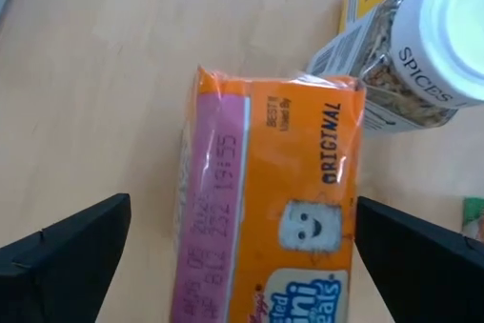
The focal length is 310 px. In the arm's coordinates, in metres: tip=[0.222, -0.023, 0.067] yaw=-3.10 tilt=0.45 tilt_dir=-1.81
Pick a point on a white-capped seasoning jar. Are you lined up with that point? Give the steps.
White-capped seasoning jar: at (426, 50)
Going straight down, the gripper lands at: (238, 208)
Error right in the picture: about 0.050 m
Error up in the picture: about 0.048 m
Picture right, in the arm's axes = (cos(yaw), sin(yaw)) = (cos(-3.10), sin(-3.10)) = (-0.999, -0.042)
Picture up, in the arm's axes = (-sin(yaw), cos(yaw)) = (0.042, -0.999)
Move = error right * picture right + error up * picture up = 0.050 * (-0.999, -0.042) + 0.048 * (0.042, -0.999) = (-0.048, -0.050) m
Target = tip + move = (0.222, -0.023) + (-0.048, -0.050) = (0.174, -0.073) m
Length of the move = sqrt((-0.048)^2 + (-0.050)^2) = 0.069 m
Lined up (within 0.02 m)? 0.069 >= 0.02, so no
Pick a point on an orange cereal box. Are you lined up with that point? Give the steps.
Orange cereal box: at (265, 217)
Going straight down, the gripper lands at: (238, 208)
Error right in the picture: about -0.005 m, ignoring height (the point only appears right of the landing spot because of the viewpoint)
Error up in the picture: about 0.003 m
Picture right, in the arm's axes = (cos(yaw), sin(yaw)) = (cos(-3.10), sin(-3.10)) = (-0.999, -0.042)
Picture up, in the arm's axes = (-sin(yaw), cos(yaw)) = (0.042, -0.999)
Move = error right * picture right + error up * picture up = -0.005 * (-0.999, -0.042) + 0.003 * (0.042, -0.999) = (0.005, -0.003) m
Target = tip + move = (0.222, -0.023) + (0.005, -0.003) = (0.227, -0.026) m
Length of the move = sqrt(0.005^2 + (-0.003)^2) = 0.006 m
Lined up (within 0.02 m)? 0.006 < 0.02, so yes
